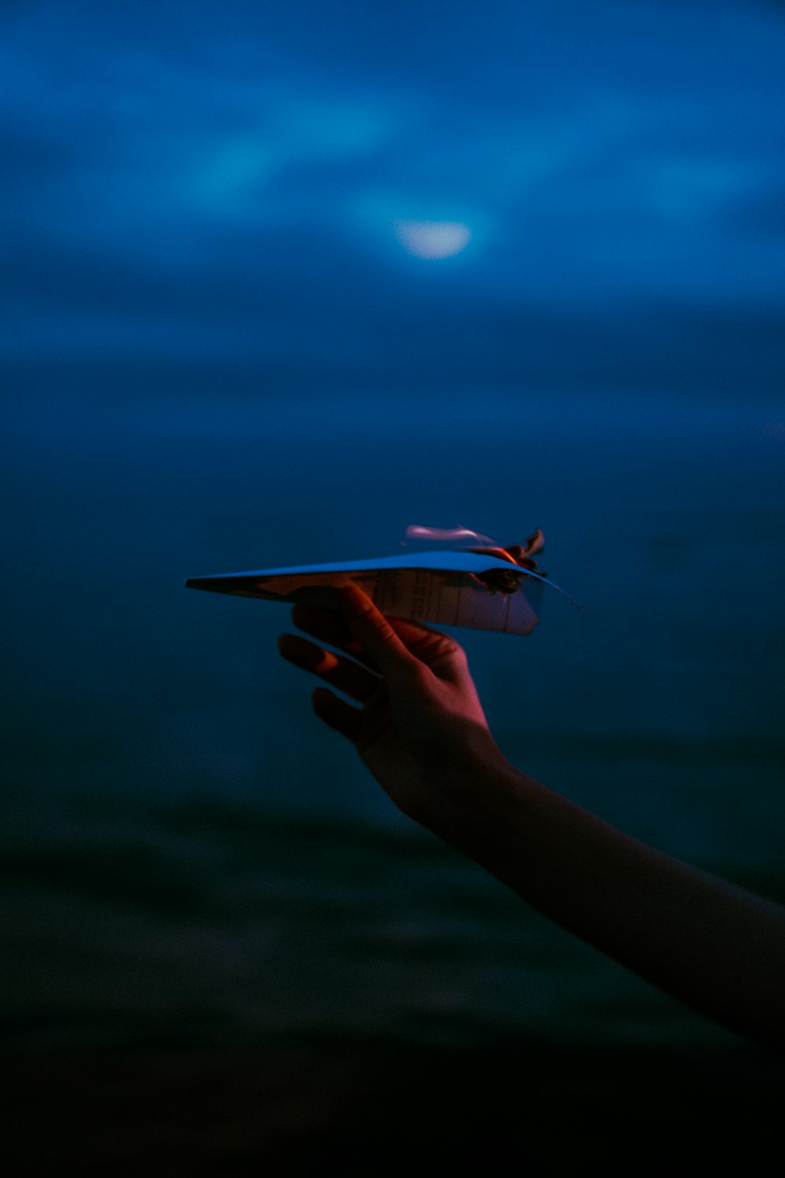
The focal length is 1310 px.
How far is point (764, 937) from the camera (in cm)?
71.9
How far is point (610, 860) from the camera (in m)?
0.77
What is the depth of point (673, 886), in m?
0.75
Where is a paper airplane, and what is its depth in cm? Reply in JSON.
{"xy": [412, 586], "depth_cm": 92.1}
